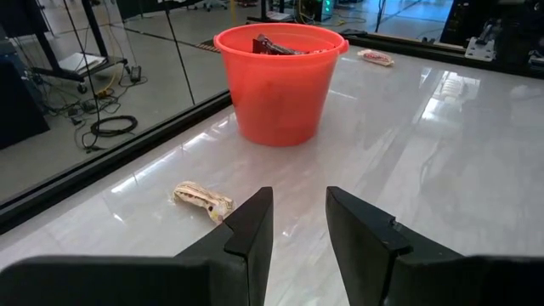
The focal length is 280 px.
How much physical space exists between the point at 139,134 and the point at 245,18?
413.1cm

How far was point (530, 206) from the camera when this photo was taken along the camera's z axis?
288 mm

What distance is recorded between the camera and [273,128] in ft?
1.142

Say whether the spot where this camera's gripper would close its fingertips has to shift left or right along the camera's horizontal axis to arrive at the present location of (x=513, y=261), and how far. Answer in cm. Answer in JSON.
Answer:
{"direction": "right", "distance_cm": 2.1}

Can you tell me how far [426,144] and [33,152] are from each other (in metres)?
2.192

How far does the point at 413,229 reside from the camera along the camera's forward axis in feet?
0.867

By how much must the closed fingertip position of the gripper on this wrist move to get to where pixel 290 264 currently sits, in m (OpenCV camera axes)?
(0.003, 0.074, 0.124)

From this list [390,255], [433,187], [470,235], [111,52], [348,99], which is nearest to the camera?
[390,255]

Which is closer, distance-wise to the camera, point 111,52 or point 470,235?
point 470,235

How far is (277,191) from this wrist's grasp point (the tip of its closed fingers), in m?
0.195

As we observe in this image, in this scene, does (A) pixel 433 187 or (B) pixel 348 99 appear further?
(B) pixel 348 99

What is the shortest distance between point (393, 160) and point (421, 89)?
250mm

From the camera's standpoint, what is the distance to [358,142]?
0.380 metres

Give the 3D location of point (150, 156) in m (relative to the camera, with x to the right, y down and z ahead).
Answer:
(-0.159, 0.001, 0.351)

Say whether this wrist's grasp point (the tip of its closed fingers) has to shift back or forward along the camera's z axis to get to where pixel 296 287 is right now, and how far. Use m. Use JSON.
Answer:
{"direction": "forward", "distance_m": 0.109}

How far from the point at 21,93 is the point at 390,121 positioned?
225.5cm

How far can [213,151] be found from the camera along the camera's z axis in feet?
1.184

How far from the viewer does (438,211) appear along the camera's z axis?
28.2 cm

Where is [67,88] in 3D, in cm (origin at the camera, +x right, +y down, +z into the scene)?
(-184.8, -60.0, 243.6)

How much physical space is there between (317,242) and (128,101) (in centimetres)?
245.0

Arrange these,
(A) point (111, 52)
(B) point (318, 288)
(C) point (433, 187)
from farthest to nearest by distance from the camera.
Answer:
(A) point (111, 52) → (C) point (433, 187) → (B) point (318, 288)

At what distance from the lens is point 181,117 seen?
0.392m

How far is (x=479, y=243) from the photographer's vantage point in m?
0.251

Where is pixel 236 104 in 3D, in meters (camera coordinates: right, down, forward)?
(-0.048, -0.066, 0.350)

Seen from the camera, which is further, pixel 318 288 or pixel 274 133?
pixel 274 133

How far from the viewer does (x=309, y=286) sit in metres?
0.219

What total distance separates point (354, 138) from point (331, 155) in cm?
5.8
